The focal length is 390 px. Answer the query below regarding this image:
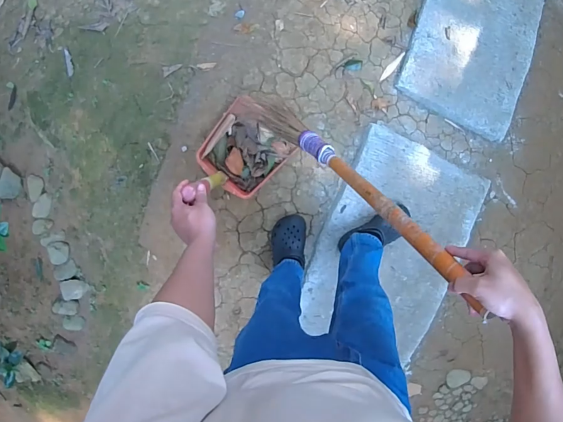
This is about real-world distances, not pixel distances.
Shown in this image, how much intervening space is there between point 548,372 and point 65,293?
1.541 m

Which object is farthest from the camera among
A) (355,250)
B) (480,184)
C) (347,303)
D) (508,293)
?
(480,184)

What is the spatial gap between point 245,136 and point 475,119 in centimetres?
85.1

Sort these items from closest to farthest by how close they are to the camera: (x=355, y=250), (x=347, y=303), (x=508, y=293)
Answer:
(x=508, y=293)
(x=347, y=303)
(x=355, y=250)

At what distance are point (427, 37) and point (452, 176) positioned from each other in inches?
20.70

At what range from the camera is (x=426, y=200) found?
132.4 centimetres

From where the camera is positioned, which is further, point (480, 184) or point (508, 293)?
point (480, 184)

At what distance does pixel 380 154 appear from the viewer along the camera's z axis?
1294 mm

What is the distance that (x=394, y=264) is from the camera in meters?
1.360

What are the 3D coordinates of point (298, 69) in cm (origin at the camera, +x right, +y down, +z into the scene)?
(5.4, -48.8, 128.1)

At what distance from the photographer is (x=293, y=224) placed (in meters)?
1.334

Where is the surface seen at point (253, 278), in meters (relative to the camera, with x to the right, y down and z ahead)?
(-0.102, 0.246, 1.393)

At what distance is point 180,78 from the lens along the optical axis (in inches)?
49.72

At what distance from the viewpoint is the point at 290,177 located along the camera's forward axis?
1.334 metres

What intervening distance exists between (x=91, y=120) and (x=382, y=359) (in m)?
1.216

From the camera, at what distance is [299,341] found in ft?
2.045

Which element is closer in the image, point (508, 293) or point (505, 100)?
point (508, 293)

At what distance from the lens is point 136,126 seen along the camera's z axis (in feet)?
4.154

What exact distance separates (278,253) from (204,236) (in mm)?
739

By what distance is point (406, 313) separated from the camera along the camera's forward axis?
1387 mm

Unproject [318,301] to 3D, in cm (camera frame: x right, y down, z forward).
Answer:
(12.9, 33.0, 137.4)

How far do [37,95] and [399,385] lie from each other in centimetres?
151.6

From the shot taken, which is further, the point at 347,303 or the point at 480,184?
the point at 480,184
